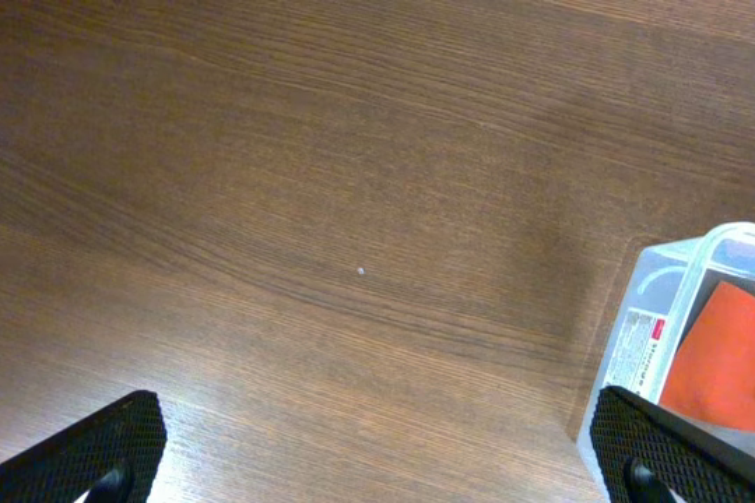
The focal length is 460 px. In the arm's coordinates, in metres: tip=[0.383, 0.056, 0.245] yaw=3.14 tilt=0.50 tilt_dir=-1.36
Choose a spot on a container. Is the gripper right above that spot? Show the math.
Container: at (642, 340)
Spot straight below the gripper: (417, 306)
Error right in the picture: about 0.135 m
Error up in the picture: about -0.012 m
Picture right, in the arm's axes = (cos(yaw), sin(yaw)) = (cos(3.14), sin(3.14)) = (-1.000, 0.002)
Picture up, in the arm's axes = (-sin(yaw), cos(yaw)) = (-0.002, -1.000)
Move = error right * picture right + error up * picture up = 0.135 * (-1.000, 0.002) + (-0.012) * (-0.002, -1.000) = (-0.135, 0.012) m
New position = tip + move = (0.383, 0.056) + (-0.135, 0.012) = (0.248, 0.068) m
Length of the move = sqrt((-0.135)^2 + 0.012^2) = 0.136 m
Lined up (within 0.02 m)? 0.136 >= 0.02, so no
